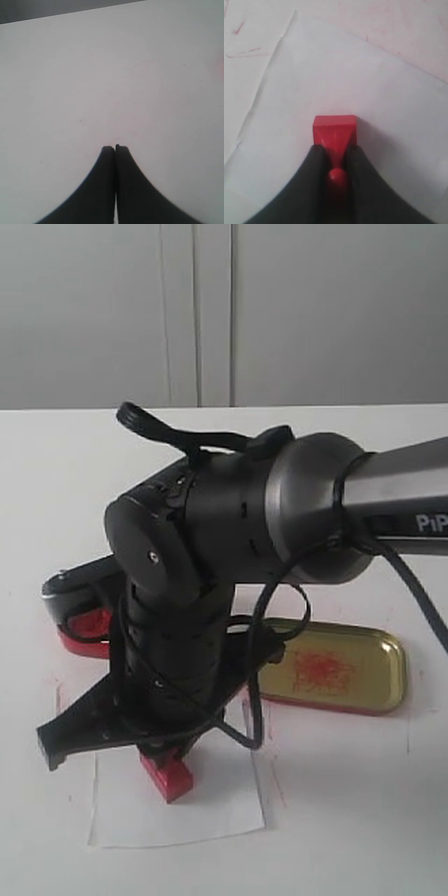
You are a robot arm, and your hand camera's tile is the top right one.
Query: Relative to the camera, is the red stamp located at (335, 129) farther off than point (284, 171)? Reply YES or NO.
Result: NO
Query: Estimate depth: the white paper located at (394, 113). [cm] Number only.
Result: 13.1
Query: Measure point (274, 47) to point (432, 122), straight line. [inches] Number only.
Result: 3.3
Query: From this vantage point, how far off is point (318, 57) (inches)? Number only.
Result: 5.0
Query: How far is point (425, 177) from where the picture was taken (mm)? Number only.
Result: 138
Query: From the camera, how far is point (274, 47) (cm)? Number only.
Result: 12.7
